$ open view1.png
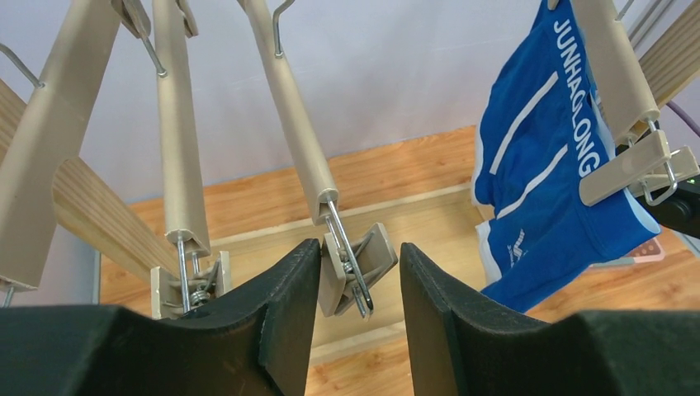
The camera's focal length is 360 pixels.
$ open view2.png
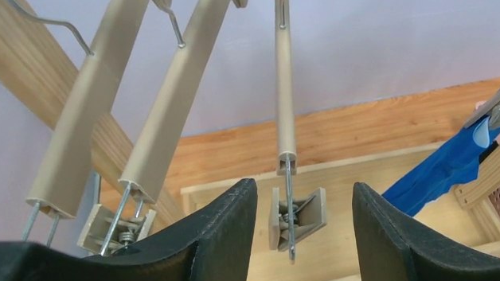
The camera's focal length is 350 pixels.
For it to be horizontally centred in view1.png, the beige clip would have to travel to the left.
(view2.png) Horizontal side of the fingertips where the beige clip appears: left
